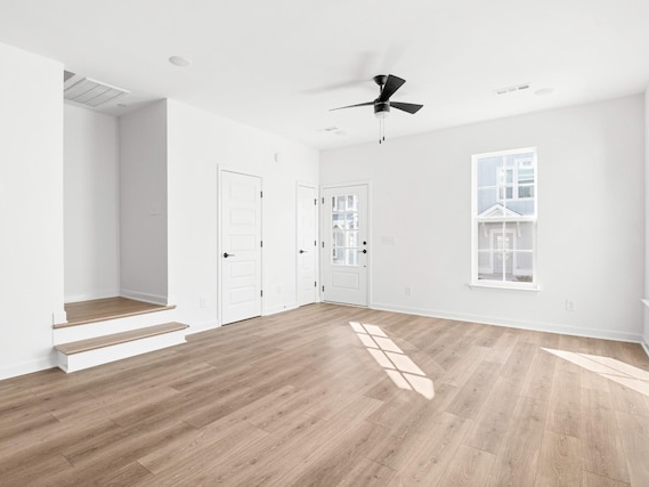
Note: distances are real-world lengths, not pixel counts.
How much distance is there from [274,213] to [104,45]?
3318mm

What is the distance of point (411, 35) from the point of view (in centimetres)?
308

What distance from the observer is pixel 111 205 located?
516 centimetres

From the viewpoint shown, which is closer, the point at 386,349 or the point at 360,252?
the point at 386,349

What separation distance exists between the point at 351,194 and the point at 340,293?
187cm

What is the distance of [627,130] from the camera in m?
4.39

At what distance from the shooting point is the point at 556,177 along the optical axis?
4.81 m

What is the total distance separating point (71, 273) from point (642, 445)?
592 centimetres

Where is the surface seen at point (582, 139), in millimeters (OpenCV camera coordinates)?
(3270, -1317, 4643)

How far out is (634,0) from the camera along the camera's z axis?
8.61 ft

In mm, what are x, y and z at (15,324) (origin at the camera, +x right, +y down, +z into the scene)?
(-2819, 738, 3318)

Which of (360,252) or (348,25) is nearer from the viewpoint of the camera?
(348,25)

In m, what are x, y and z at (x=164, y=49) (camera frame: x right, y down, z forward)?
(-1.46, -1.77, 3.33)

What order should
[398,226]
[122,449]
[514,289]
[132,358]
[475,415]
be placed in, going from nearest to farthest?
[122,449] → [475,415] → [132,358] → [514,289] → [398,226]

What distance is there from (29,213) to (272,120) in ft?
10.4

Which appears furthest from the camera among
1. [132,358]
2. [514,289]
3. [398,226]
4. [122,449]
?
[398,226]

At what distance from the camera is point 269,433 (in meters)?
2.37

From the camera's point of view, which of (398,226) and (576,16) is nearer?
(576,16)

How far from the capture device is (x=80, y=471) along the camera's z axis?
6.51 ft

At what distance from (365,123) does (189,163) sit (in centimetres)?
259

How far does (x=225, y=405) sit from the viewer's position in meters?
2.78

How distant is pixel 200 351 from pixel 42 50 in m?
3.29

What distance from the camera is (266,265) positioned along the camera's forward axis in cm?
593
